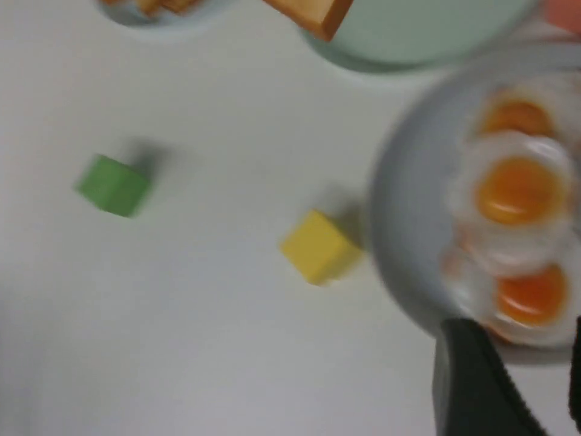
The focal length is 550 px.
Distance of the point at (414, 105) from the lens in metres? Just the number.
0.347
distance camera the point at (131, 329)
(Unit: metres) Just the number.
0.424
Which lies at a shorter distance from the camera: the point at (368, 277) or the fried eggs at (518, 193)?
fried eggs at (518, 193)
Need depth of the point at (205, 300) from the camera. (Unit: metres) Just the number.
0.401
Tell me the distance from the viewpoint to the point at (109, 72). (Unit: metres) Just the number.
0.501
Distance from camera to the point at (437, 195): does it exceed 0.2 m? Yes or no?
Yes
